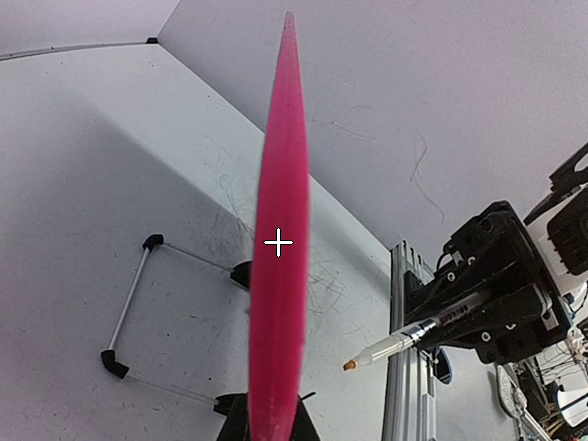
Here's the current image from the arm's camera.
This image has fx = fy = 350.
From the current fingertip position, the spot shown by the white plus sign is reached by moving 0.1 cm to the right, 6.2 cm up and 1.7 cm back.
